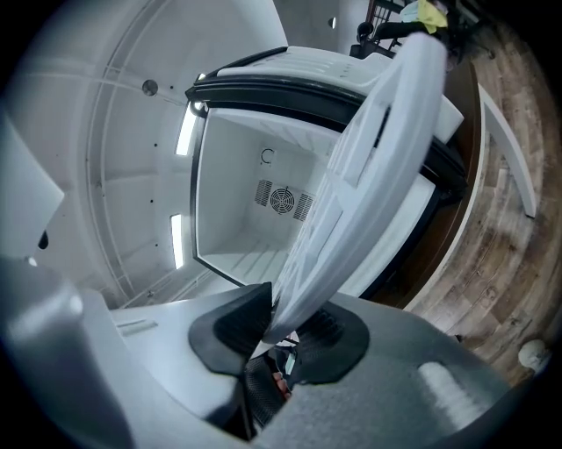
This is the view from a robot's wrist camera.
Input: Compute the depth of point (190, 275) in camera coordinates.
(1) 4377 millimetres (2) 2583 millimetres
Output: 2
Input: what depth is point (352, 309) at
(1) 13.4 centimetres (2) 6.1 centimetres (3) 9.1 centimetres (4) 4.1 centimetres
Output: 2
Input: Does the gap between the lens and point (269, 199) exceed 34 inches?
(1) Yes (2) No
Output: 2
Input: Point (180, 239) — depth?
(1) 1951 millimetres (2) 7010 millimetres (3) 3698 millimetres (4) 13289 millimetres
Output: 1
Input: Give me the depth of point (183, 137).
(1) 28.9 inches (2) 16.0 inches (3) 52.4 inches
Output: 3
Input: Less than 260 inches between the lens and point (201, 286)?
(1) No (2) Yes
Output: 2
